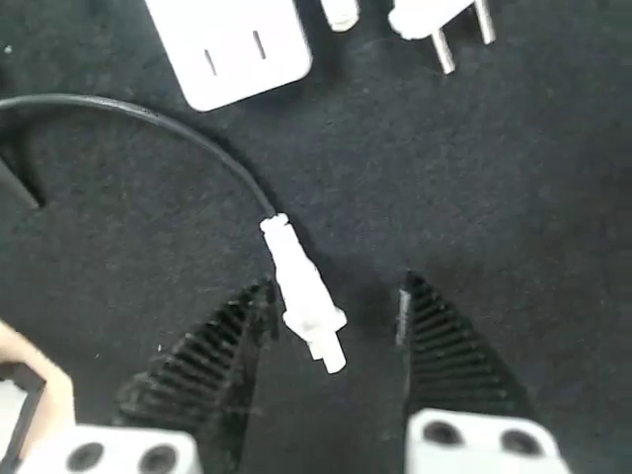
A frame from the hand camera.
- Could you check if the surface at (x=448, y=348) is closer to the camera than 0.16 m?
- yep
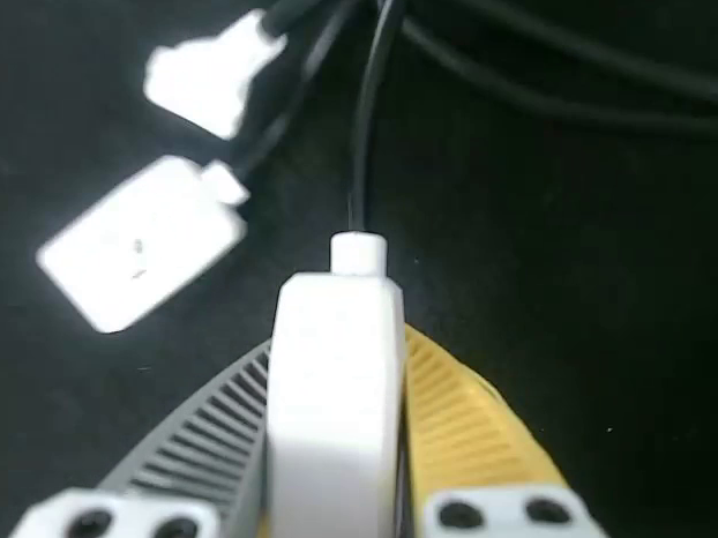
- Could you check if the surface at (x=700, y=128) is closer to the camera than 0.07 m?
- nope
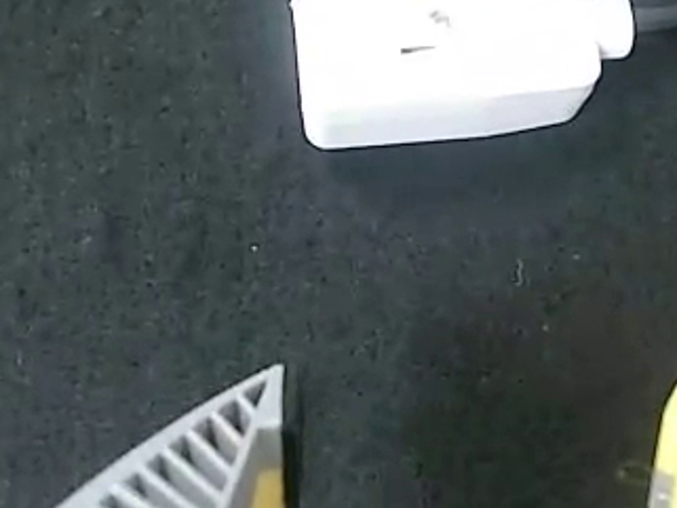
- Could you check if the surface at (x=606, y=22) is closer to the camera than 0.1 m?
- nope
